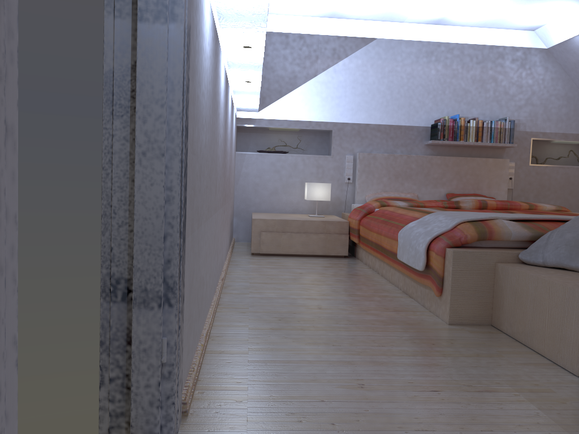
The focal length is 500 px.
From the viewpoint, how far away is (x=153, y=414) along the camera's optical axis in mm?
1221

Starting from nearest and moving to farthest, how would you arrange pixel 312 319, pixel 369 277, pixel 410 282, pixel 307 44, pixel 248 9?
pixel 248 9, pixel 312 319, pixel 410 282, pixel 369 277, pixel 307 44

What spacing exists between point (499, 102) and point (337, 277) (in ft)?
10.5

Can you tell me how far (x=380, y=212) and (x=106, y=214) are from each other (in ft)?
9.48

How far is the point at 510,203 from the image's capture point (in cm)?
439

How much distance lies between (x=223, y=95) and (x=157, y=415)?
1968 mm

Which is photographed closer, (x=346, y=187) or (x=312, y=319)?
(x=312, y=319)

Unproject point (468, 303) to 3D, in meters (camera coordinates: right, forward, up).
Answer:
(0.85, 2.39, -0.41)

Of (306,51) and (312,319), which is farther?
(306,51)

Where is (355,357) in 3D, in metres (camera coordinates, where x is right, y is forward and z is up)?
(0.25, 1.89, -0.53)

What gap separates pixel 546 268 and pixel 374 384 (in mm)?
1123

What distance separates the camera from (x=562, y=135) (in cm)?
551

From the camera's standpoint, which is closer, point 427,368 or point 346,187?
point 427,368

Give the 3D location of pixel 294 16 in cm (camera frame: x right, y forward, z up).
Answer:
(5, 520, 209)

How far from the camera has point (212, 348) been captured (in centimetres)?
193

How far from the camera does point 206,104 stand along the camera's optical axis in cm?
185

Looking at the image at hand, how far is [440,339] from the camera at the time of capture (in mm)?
2149

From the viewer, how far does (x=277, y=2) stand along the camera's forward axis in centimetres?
484

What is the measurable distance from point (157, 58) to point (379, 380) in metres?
1.21

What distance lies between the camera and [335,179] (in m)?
5.35

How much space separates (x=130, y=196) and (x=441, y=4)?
4405mm

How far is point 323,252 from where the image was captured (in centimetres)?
443

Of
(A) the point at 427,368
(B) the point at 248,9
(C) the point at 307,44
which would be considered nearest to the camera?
(A) the point at 427,368
